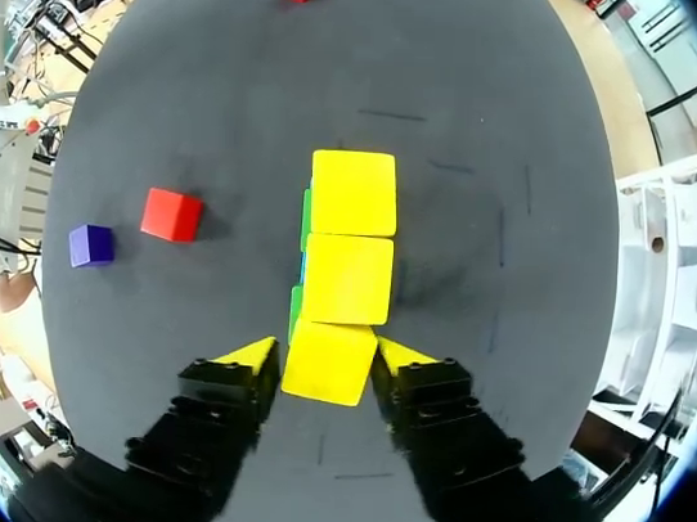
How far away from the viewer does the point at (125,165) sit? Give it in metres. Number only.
0.165

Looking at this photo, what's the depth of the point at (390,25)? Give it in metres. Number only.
0.178

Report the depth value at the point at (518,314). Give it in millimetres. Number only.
190

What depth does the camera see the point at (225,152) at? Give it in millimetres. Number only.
172

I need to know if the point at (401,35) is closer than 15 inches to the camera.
yes

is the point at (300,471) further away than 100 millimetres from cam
yes

